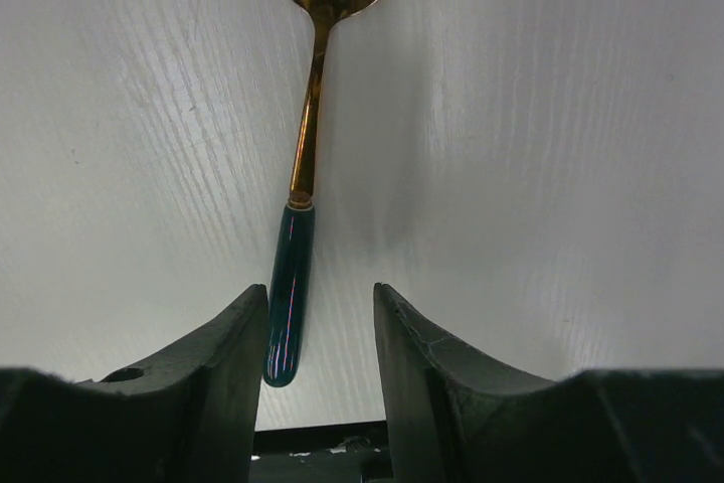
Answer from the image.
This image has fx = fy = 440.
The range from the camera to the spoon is 15 cm.
